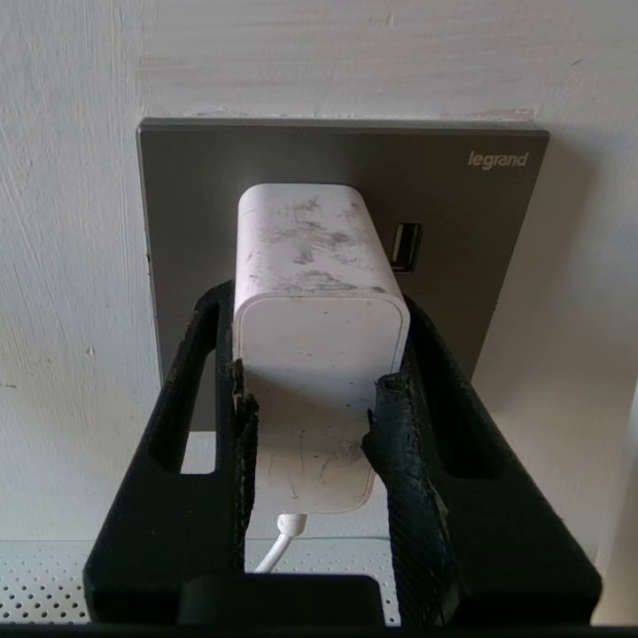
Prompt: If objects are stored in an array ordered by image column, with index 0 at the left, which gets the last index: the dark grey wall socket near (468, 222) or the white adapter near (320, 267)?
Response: the dark grey wall socket

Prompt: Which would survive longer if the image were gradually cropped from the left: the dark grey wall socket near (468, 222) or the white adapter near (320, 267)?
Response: the dark grey wall socket

